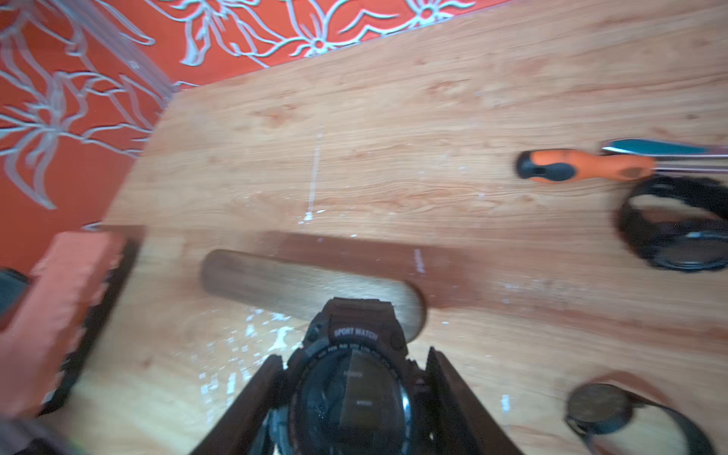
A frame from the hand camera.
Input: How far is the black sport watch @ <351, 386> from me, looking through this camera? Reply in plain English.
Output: Depth: 7 cm.
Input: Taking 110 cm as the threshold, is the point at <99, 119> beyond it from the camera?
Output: no
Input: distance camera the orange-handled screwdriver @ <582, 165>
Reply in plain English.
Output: Close to 25 cm.
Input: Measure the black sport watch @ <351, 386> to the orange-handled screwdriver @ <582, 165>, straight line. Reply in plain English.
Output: Best guess: 30 cm.
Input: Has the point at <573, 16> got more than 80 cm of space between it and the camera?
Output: no
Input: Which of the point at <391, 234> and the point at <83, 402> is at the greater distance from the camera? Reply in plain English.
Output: My answer is the point at <83, 402>.
